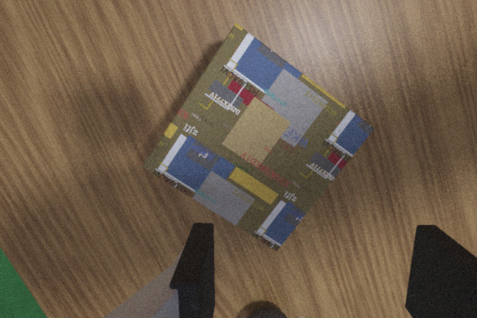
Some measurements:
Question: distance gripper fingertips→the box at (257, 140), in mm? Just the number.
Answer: 113

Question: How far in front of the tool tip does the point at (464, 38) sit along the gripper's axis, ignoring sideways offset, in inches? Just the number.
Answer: 7.3

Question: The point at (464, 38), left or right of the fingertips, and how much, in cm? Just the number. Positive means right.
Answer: 14.5

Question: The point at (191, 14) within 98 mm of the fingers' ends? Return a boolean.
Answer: False

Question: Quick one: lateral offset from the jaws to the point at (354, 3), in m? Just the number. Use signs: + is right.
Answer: 0.059

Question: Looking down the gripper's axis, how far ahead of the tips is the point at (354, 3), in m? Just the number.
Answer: 0.181

